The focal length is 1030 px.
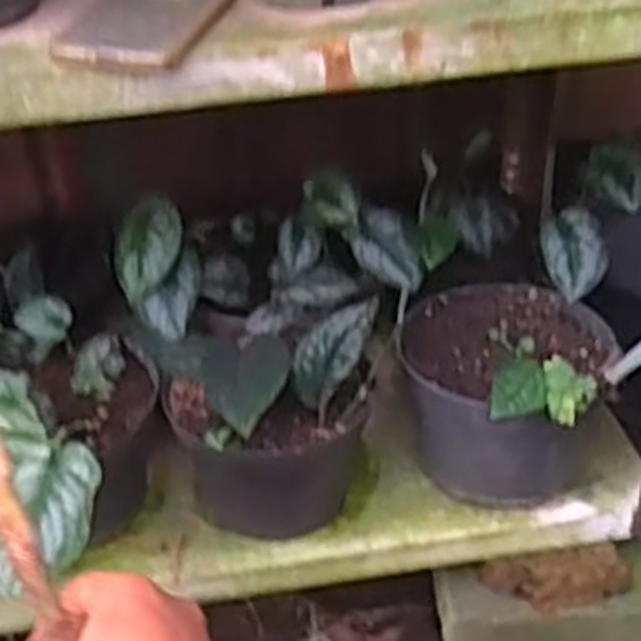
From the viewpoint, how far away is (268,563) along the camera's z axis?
861 millimetres

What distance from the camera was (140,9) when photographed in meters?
0.644

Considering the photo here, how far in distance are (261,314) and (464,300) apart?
0.187 metres

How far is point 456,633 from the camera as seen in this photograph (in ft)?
3.060

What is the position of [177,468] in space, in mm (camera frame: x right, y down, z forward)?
(-133, 138, 961)

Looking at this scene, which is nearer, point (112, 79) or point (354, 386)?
point (112, 79)

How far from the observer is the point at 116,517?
848mm

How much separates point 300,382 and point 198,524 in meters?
0.188

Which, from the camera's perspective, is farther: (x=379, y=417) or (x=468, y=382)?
(x=379, y=417)

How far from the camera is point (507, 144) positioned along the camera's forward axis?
1.056 m

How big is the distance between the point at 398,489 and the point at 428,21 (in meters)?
0.452

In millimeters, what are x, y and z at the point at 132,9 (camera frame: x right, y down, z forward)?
(-120, -198, 641)

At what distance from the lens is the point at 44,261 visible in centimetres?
99.1

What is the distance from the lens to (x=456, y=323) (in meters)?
0.924

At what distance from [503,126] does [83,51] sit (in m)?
0.574

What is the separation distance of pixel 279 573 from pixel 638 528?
1.010 ft

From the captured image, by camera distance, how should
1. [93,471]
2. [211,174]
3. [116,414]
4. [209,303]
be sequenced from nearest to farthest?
[93,471] < [116,414] < [209,303] < [211,174]

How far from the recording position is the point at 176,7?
0.653 metres

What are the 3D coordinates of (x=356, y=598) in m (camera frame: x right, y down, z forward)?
(0.038, 0.303, 1.146)

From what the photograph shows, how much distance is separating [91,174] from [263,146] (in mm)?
192

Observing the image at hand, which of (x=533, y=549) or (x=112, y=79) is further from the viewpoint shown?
(x=533, y=549)

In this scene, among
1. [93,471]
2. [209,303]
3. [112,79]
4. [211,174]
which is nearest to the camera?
[112,79]

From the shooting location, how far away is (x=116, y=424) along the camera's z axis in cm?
83.7
